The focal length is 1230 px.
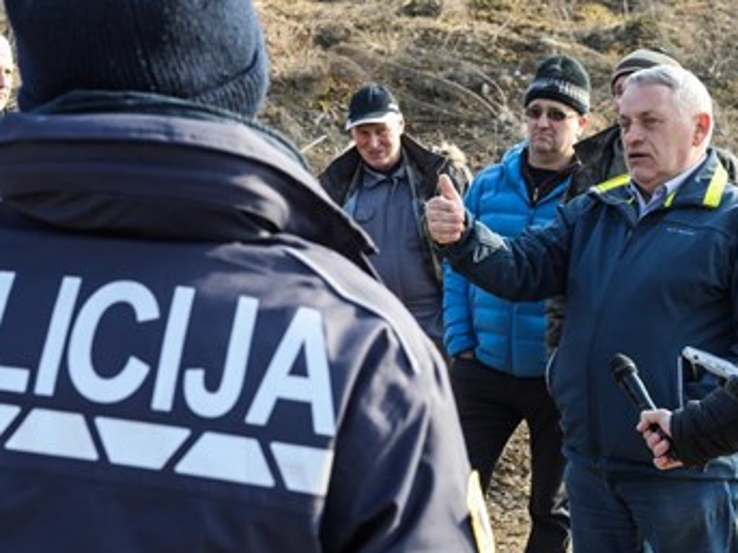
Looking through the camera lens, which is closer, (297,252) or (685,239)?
(297,252)

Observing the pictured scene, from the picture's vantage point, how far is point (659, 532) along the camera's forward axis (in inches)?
151

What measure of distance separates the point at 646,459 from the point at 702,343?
39 cm

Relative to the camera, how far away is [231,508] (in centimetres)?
120

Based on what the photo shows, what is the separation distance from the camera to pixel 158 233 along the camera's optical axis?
4.23 feet

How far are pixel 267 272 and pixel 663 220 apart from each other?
2.80 meters

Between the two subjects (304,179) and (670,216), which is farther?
(670,216)

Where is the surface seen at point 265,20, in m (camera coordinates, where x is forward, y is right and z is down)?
(13.49, -1.15, -2.85)

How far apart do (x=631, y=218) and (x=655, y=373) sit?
0.50 metres

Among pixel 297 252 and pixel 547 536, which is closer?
pixel 297 252

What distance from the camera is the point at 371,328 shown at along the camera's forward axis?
1290mm

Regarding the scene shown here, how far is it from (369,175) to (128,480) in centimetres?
469

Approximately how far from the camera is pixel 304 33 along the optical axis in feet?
43.3

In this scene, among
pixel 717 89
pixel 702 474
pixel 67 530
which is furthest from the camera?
pixel 717 89

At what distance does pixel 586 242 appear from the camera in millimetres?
4141

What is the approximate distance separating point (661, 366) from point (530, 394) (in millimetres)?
1282

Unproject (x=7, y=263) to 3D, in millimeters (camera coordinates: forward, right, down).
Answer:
(1290, -387, -13)

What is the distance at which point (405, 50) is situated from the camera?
41.4 feet

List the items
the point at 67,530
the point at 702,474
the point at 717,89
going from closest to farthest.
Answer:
the point at 67,530, the point at 702,474, the point at 717,89

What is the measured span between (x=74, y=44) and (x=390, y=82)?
35.9ft

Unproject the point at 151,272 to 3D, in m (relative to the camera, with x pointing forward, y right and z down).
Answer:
(1.27, -0.23, 0.00)

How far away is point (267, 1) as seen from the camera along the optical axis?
14410mm

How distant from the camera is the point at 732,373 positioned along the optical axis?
2.91 metres
